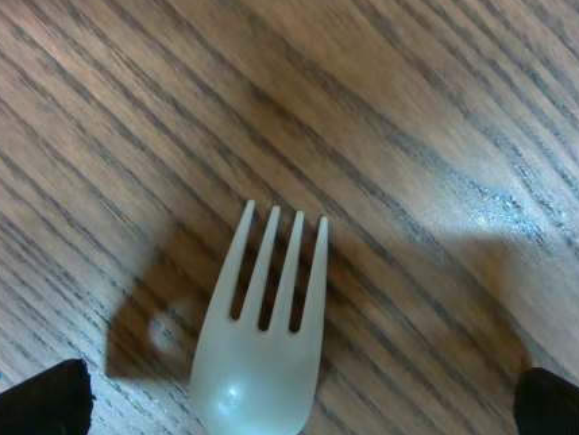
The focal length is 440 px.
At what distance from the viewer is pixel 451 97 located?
8.5cm

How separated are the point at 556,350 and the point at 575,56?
6.1 cm

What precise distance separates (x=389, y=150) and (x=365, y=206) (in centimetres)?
1.2

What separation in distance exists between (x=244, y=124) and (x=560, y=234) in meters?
0.069

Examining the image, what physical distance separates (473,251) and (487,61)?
1.49 inches

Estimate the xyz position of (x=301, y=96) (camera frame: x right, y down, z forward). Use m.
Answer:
(0.003, -0.024, 0.088)

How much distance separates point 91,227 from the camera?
0.098 metres

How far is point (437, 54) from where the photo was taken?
8.4 cm

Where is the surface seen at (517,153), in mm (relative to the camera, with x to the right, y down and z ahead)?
(46, -13, 86)

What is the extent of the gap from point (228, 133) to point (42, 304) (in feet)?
0.195

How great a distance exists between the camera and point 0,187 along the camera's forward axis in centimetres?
9.8

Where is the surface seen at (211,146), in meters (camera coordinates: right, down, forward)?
(-0.016, -0.015, 0.092)

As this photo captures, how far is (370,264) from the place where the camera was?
0.093 meters

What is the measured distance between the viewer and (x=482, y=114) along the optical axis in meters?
0.085

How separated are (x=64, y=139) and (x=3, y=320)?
4.6 centimetres

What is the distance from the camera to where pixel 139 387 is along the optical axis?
10.4 centimetres

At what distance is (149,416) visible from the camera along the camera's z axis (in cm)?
10.6

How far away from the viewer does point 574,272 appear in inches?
3.49
